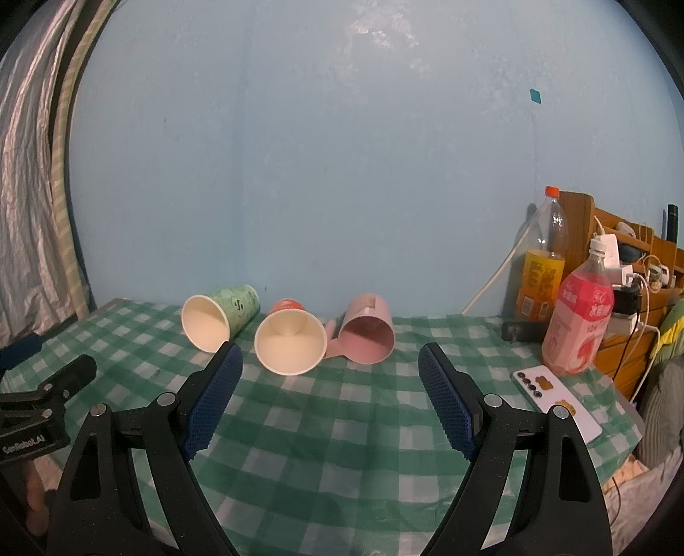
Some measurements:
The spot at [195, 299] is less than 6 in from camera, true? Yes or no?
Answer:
no
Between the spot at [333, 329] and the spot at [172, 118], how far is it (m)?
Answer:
Roughly 0.50 m in a straight line.
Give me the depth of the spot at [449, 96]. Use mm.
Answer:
343 mm or so.
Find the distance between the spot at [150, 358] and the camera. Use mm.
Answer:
Its depth is about 309 mm.
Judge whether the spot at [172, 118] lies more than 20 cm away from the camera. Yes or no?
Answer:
yes
